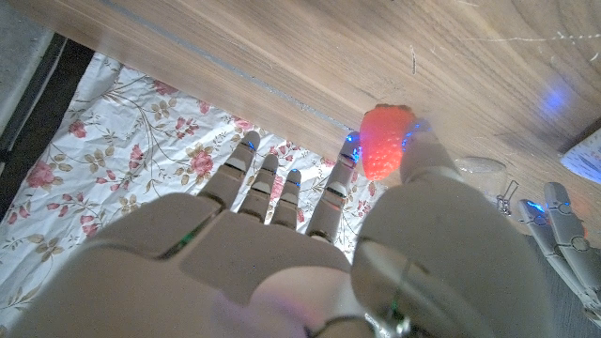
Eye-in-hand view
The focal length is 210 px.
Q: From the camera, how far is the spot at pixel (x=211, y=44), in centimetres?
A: 29.1 centimetres from the camera.
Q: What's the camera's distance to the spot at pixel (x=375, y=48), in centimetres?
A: Estimated at 20.4 centimetres.
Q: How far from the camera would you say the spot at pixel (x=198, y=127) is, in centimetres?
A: Close to 55.7 centimetres.
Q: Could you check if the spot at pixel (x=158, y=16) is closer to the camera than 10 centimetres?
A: no
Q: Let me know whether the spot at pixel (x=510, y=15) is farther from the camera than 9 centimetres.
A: yes
